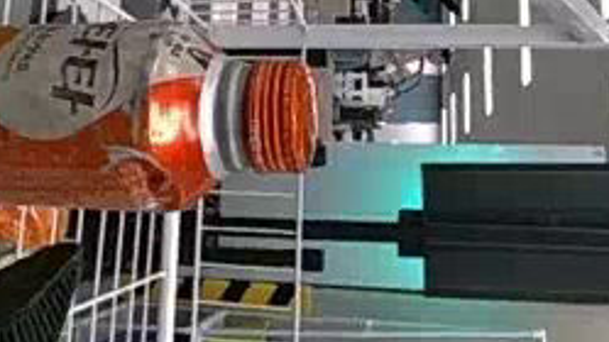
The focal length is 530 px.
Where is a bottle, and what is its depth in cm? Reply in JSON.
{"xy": [103, 116], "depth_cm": 15.3}
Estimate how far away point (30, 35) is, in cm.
17.1
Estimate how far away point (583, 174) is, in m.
1.241
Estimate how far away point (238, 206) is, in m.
2.052
